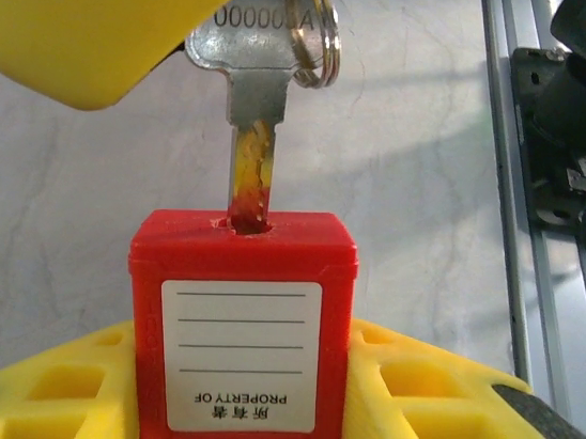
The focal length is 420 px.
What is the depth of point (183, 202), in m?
0.338
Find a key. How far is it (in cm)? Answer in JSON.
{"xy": [249, 38], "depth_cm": 6.2}
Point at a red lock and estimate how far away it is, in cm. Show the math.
Position in the image: (242, 316)
Edges: (135, 324), (349, 324)
Apparent span = 349 - 135 = 214 px
True span ~ 3.6 cm
Depth = focal length * true span / apparent span = 420 * 3.6 / 214 = 7.1 cm
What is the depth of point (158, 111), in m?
0.398
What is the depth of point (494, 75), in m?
0.394
